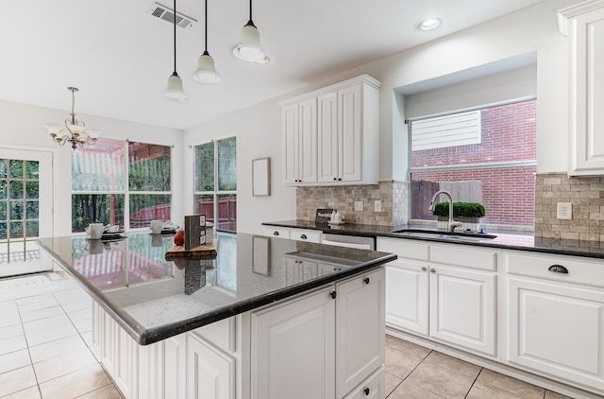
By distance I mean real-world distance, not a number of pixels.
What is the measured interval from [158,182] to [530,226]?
6.25m

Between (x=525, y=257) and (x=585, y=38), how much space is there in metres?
1.45

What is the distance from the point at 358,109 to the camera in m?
3.16

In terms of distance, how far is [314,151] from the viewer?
3564 mm

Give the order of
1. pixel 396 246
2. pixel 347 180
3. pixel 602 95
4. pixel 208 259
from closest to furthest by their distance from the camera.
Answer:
pixel 208 259 → pixel 602 95 → pixel 396 246 → pixel 347 180

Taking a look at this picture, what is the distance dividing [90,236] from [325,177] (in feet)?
7.41

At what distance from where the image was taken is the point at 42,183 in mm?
4992

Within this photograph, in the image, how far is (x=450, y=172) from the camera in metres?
3.16

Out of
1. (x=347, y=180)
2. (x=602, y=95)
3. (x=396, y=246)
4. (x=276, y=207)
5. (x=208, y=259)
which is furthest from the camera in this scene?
(x=276, y=207)

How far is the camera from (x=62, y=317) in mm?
3238

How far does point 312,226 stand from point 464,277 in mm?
1564

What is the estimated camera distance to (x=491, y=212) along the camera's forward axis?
287 cm

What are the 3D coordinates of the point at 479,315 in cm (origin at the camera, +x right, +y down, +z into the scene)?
(130, 84, 222)

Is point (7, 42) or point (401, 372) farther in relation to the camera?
point (7, 42)

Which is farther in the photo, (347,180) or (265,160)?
(265,160)

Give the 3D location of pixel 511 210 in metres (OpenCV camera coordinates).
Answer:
(1.89, 0.10, 2.76)

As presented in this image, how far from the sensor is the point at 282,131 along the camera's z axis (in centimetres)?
393

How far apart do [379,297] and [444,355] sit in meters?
1.35

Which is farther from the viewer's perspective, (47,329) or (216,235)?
(47,329)

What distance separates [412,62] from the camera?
10.1 feet

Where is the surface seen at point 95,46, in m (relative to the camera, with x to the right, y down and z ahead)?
(-2.04, -1.51, 3.02)

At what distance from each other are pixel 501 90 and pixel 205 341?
10.2 feet

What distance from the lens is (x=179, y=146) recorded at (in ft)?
21.6
